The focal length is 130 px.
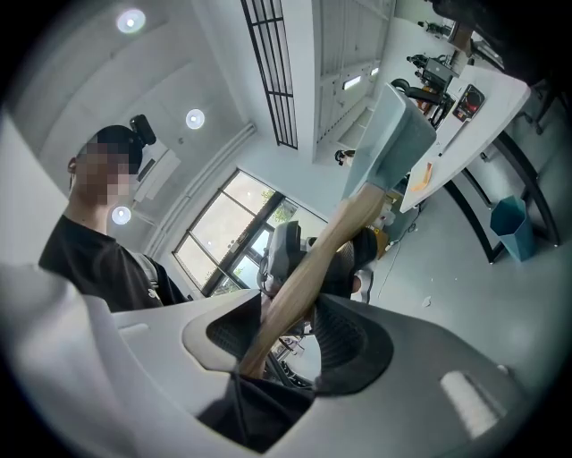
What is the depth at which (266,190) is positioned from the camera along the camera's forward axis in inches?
146.53

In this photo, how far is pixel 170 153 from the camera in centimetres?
260.3

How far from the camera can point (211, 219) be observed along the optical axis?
3.69 m

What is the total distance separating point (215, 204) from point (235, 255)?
68.26 inches

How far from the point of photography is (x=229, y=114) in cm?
318.5

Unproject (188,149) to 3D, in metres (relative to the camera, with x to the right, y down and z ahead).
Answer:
(-2.835, -2.178, 3.022)

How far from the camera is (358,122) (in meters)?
3.87

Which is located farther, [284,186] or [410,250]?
[284,186]

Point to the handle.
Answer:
[304,267]

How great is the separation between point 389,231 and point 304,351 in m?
2.83

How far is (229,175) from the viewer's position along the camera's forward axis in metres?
4.03

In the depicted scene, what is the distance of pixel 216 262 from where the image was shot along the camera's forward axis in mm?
3309

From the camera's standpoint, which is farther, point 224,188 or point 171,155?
point 224,188

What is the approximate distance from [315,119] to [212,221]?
3.71m

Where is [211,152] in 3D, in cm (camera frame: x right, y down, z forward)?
(-234.0, -226.3, 351.5)

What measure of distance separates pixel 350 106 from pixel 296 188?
4066 mm

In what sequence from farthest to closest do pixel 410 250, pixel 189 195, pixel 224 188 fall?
pixel 224 188
pixel 189 195
pixel 410 250

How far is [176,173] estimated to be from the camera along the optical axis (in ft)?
10.16
